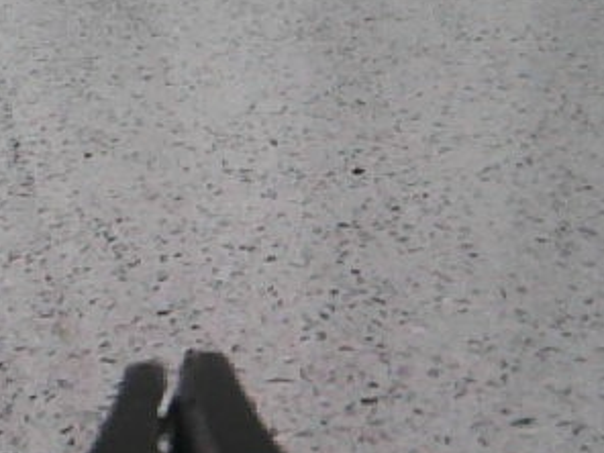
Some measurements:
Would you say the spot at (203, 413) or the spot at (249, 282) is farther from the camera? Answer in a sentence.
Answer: I think the spot at (249, 282).
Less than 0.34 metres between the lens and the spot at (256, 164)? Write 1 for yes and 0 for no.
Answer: 1
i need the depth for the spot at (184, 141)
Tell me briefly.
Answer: Roughly 0.281 metres from the viewpoint.
